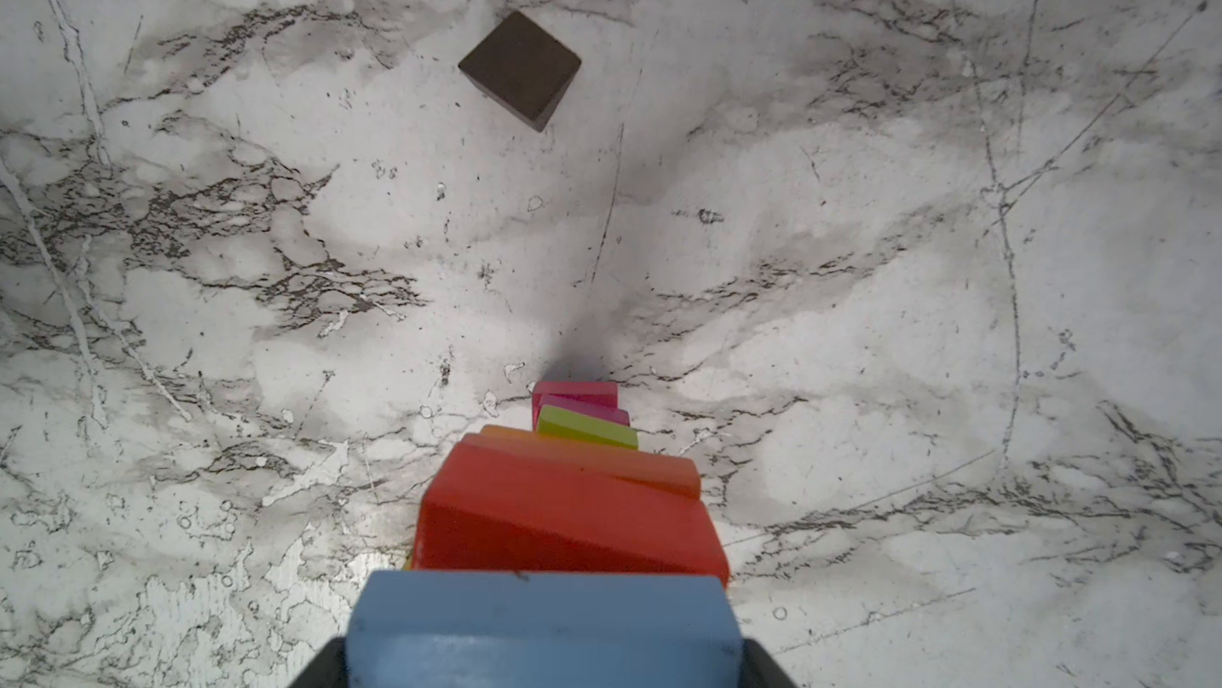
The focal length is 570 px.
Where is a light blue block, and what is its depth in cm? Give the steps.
Location: (521, 680)
Edges: (349, 677), (737, 684)
Span in pixels = √((737 − 349)² + (684 − 677)²) = 388 px
True span ≈ 5.8 cm
Distance from the camera = focal length × true span ÷ span in pixels = 570 × 5.8 ÷ 388 = 8.5 cm
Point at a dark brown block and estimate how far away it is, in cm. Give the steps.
Location: (521, 66)
Edges: (484, 38), (561, 97)
Span in pixels = √((561 − 484)² + (97 − 38)²) = 97 px
True span ≈ 3.1 cm
Distance from the camera = focal length × true span ÷ span in pixels = 570 × 3.1 ÷ 97 = 18.2 cm
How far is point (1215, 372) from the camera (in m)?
0.203
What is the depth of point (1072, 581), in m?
0.222
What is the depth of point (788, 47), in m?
0.196
